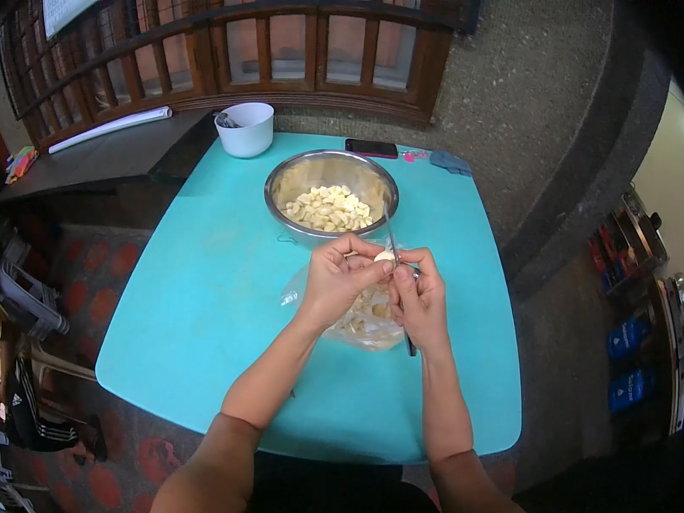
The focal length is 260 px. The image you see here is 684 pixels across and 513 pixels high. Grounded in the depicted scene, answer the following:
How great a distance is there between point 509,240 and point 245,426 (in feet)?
4.332

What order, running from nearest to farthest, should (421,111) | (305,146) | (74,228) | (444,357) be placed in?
(444,357)
(421,111)
(305,146)
(74,228)

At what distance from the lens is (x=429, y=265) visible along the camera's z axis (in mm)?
281

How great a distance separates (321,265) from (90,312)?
1.687 metres

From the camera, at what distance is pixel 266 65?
24.48 inches

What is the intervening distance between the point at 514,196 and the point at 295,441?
1151 millimetres

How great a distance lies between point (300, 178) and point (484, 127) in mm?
698

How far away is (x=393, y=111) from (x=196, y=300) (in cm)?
76.7

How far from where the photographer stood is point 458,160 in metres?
0.776

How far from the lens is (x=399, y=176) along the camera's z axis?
77.4 centimetres

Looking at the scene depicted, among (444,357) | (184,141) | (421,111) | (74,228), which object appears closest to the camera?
(444,357)

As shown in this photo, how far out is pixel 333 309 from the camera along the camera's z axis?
27.2 cm

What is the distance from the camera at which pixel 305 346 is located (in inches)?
11.20

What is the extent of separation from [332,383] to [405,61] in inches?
44.23

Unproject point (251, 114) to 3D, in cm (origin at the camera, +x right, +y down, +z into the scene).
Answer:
(-25.9, -42.7, 66.8)

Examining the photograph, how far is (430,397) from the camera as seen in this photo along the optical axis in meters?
0.290

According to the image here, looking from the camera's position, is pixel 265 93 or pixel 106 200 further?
pixel 106 200

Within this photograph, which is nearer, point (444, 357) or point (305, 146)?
point (444, 357)

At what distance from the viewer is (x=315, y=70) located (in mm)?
631

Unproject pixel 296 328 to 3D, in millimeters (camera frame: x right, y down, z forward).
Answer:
(-49, 79, 277)

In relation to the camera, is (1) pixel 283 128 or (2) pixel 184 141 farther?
(1) pixel 283 128

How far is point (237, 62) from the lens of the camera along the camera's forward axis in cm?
82.9

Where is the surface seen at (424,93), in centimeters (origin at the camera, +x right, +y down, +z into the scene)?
(25.7, -48.5, 64.8)
